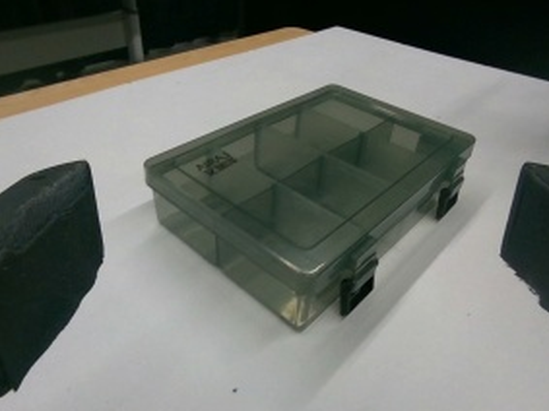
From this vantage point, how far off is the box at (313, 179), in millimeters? Roughly 284 mm from the viewpoint.
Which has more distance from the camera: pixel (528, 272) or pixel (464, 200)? It would be pixel (464, 200).
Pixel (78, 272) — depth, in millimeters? Its depth is about 79 mm.
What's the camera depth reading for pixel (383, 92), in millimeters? 494 mm or so.
